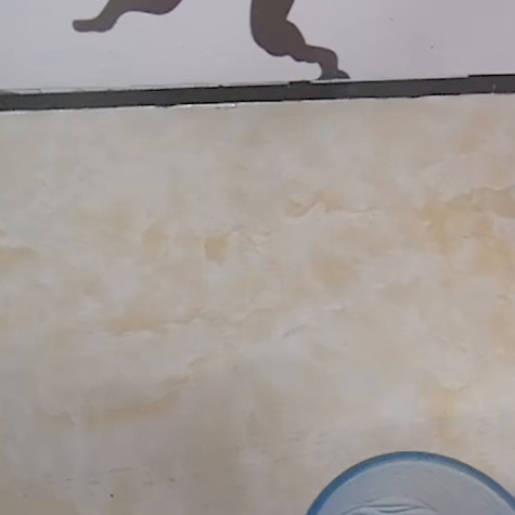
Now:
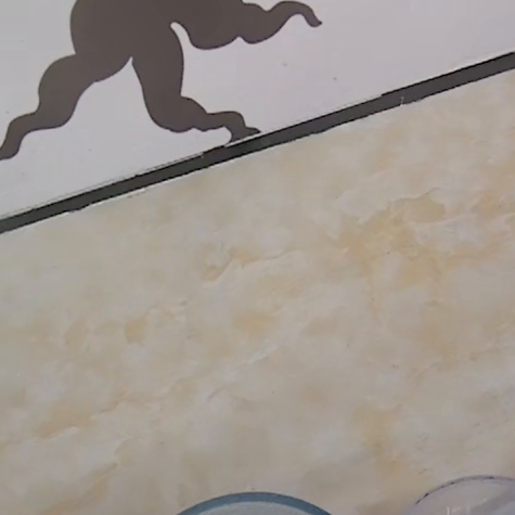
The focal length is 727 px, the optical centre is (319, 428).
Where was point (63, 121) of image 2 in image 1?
[165, 10]
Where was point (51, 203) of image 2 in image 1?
[130, 90]
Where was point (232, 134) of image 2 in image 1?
[322, 73]
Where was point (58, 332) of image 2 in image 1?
[136, 229]
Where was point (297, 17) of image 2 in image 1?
out of view
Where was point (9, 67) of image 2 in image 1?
out of view
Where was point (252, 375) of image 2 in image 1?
[328, 323]
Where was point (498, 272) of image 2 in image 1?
out of view
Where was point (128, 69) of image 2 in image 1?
out of view
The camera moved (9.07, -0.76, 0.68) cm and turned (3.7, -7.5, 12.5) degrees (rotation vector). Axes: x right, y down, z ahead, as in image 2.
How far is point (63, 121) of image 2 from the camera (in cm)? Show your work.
Same point in image 1: (165, 10)
Lens distortion: small, but non-square pixels can throw off triangulation
Depth by eye ≈ 50.8 cm
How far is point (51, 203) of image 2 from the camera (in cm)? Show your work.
Same point in image 1: (130, 90)
Lens distortion: small, but non-square pixels can throw off triangulation
Depth by eye ≈ 54.2 cm
